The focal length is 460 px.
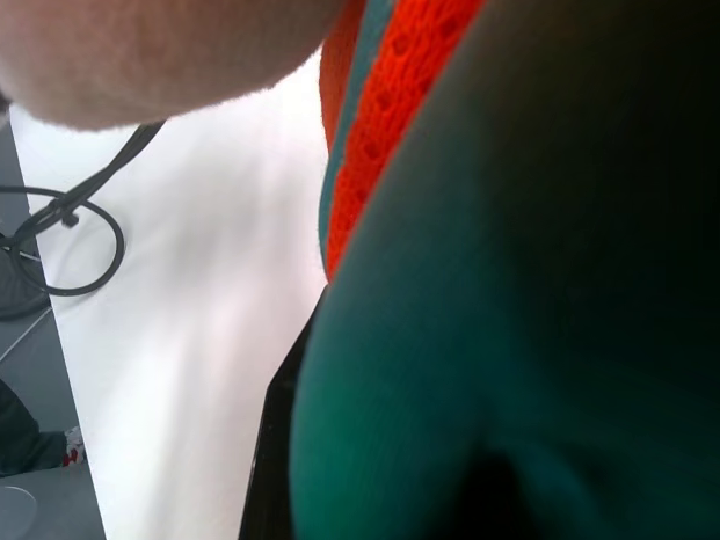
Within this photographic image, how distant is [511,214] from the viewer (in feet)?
0.17

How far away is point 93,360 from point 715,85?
1.038ft

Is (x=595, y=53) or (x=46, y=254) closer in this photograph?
(x=595, y=53)

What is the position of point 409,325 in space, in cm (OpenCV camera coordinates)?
(0.6, 0.7, 5.7)

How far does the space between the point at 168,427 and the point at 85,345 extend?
0.289 ft

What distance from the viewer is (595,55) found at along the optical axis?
0.05 metres

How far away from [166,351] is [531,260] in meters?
0.27

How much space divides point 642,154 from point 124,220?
0.36 metres

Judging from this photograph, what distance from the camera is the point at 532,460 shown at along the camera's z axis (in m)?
0.06

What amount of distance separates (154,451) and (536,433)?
238 mm

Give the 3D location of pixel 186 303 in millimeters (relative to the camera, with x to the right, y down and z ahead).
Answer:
(-113, 21, 293)

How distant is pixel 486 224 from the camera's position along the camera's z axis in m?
0.05

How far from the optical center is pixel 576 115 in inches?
1.94

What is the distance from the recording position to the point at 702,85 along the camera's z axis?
0.05 meters

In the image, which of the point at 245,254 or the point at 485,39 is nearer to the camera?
the point at 485,39

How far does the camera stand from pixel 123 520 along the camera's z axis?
0.720ft

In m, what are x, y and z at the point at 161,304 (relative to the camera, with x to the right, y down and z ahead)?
(-0.130, 0.022, 0.296)

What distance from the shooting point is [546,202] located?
0.05 meters

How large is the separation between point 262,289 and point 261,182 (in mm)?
92

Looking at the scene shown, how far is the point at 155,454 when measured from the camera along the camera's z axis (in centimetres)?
24.1

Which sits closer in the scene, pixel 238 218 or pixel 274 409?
pixel 274 409
